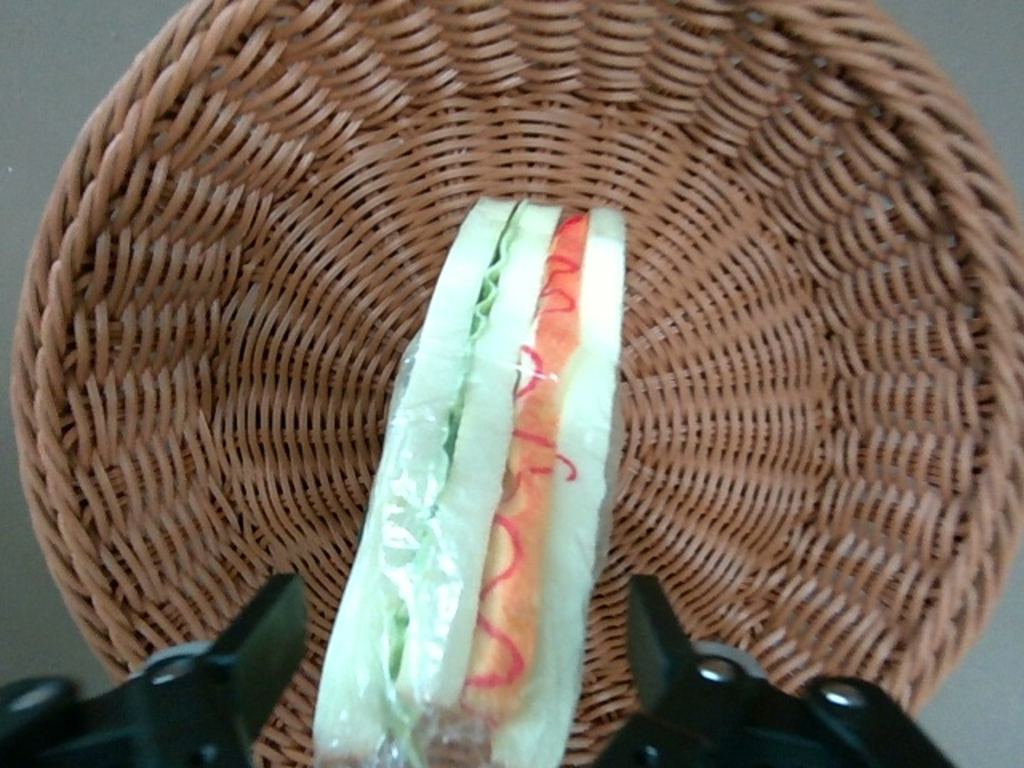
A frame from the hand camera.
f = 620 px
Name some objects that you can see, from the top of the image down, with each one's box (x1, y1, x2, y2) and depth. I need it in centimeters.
- brown wicker basket: [13, 0, 1024, 765]; 20.4 cm
- wrapped sandwich: [314, 200, 626, 768]; 11.7 cm

